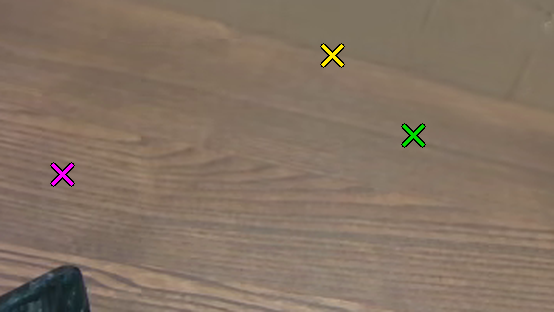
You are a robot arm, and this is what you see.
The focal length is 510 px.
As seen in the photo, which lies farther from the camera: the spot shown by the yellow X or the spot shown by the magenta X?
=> The spot shown by the yellow X, it's more distant.
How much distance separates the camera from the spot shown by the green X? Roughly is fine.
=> Its depth is about 49 centimetres.
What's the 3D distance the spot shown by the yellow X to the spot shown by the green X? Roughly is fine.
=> Close to 17 centimetres.
